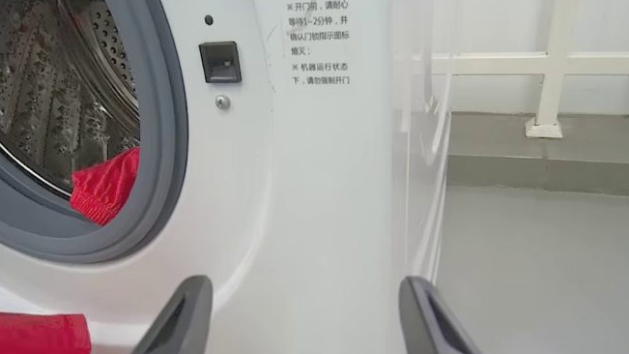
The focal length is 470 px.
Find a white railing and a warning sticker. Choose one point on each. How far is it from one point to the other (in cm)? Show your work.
White railing: pixel (555, 62), depth ~ 89.5 cm
Warning sticker: pixel (314, 16), depth ~ 21.0 cm
Offset across the image ~ 54.0 cm
Depth offset = 89.5 - 21.0 = 68.5 cm
Straight-line distance = sqrt(offset across the image**2 + depth offset**2) = sqrt(54.0**2 + 68.5**2) = 87.2 cm
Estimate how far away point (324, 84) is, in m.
0.225
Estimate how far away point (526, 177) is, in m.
0.931
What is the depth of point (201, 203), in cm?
32.0
